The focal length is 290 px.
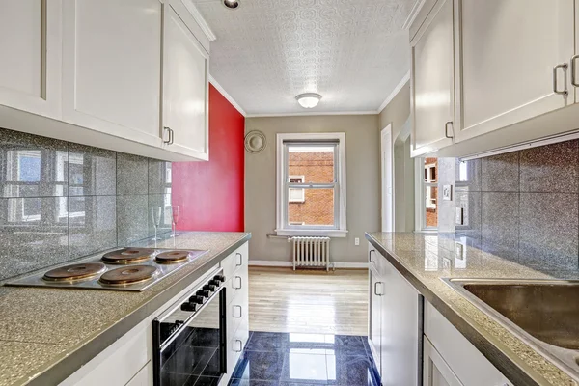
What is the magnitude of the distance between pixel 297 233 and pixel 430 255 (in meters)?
3.08

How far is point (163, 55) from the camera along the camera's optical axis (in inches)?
58.9

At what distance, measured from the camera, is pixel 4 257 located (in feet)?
3.42

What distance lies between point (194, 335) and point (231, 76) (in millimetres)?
2536

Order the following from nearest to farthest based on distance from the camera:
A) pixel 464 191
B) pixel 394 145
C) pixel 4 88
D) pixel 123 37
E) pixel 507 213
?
1. pixel 4 88
2. pixel 123 37
3. pixel 507 213
4. pixel 464 191
5. pixel 394 145

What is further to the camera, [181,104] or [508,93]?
[181,104]

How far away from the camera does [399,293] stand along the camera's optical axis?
1.36 metres

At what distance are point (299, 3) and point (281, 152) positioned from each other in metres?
2.77

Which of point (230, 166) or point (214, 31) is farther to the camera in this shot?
point (230, 166)

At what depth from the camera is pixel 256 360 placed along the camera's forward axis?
2096 mm

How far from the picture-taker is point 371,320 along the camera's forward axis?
2133mm

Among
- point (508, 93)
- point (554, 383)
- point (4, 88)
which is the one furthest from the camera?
point (508, 93)

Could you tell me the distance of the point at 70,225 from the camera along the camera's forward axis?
52.0 inches

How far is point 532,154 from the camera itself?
1370mm

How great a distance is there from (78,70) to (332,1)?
57.6 inches

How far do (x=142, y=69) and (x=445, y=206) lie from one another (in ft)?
6.98

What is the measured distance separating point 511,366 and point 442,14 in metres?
1.60

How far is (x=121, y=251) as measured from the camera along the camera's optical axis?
1482 mm

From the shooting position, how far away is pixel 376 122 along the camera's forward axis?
4.36 m

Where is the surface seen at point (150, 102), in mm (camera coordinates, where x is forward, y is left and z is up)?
(1409, 681, 441)

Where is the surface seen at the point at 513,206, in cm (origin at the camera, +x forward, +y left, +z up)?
(148, -115, -7)

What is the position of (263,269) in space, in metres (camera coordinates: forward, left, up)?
(4.33, 0.38, -1.15)
